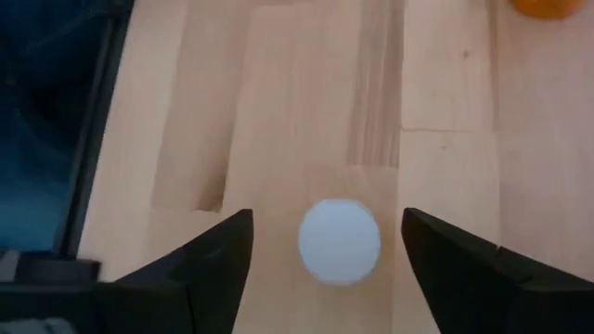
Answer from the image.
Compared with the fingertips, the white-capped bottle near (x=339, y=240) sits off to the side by 0.2 cm right.
